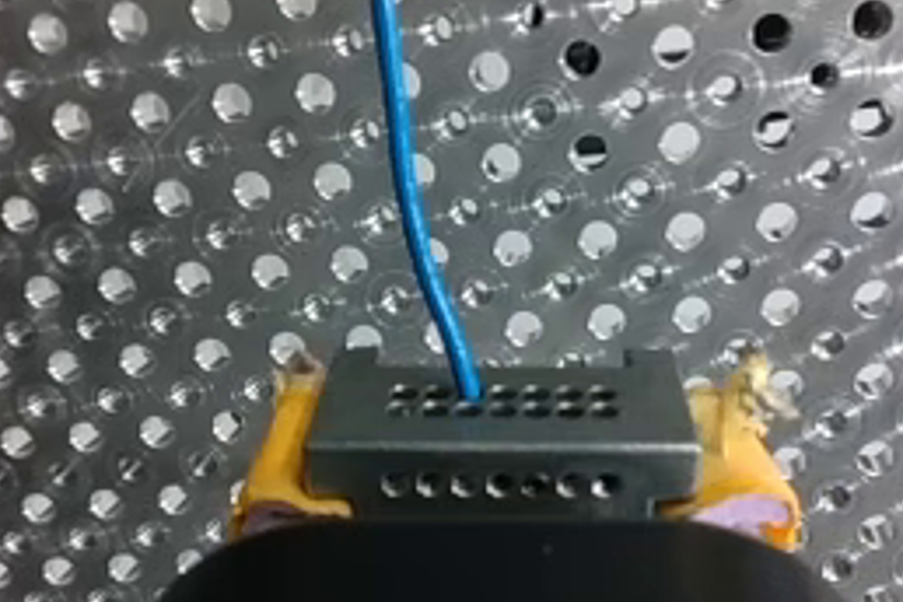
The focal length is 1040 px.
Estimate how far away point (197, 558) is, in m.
0.287
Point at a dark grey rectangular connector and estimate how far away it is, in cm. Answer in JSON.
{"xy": [575, 439], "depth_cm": 11.8}
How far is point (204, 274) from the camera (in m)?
0.256
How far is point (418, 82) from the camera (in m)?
0.231
